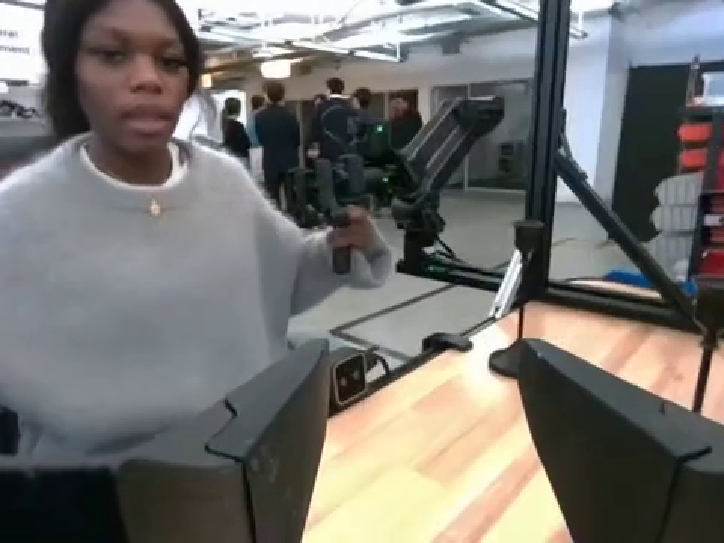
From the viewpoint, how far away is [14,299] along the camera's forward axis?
445 mm

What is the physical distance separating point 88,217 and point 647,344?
66.2 centimetres

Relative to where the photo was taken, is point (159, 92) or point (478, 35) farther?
point (478, 35)

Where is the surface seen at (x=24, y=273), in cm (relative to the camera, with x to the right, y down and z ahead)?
(-30.6, 0.2, 44.8)

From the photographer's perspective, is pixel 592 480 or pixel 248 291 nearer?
pixel 592 480

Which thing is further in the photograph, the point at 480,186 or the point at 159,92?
the point at 480,186

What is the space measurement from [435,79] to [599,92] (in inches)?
53.99

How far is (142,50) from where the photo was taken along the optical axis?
476 millimetres

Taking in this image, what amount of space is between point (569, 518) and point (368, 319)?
8.826 ft

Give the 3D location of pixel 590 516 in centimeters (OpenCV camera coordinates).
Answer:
(3.7, 3.9, 7.6)

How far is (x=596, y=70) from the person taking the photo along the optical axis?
396.2cm

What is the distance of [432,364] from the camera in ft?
1.89

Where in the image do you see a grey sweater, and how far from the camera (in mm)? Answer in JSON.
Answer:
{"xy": [133, 303], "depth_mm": 492}

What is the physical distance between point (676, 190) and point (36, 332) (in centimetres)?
279.9

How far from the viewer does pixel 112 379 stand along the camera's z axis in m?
0.49

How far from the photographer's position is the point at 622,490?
67 millimetres

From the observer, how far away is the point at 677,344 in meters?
0.60

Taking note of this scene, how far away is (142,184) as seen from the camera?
1.720 ft
